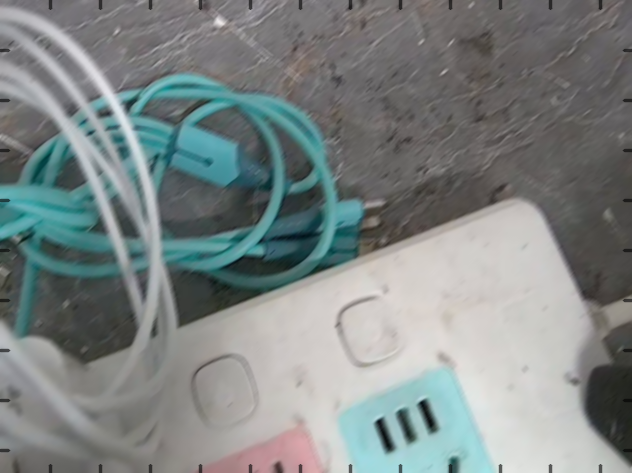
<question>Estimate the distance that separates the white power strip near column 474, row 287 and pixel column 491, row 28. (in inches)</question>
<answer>Around 4.0 in.</answer>
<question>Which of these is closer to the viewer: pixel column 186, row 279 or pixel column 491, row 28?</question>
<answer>Pixel column 186, row 279.</answer>
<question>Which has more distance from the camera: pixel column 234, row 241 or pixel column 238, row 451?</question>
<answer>Pixel column 234, row 241.</answer>
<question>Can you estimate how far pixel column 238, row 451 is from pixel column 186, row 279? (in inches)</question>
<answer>Around 2.2 in.</answer>
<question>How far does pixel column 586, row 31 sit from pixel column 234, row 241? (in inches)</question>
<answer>Around 6.1 in.</answer>
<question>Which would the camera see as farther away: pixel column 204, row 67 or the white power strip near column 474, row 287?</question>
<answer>Pixel column 204, row 67.</answer>
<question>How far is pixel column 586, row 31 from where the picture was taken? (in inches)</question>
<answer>Around 9.2 in.</answer>
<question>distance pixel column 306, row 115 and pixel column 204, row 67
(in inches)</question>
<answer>Around 1.6 in.</answer>
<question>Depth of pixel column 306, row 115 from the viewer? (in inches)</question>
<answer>Around 8.2 in.</answer>
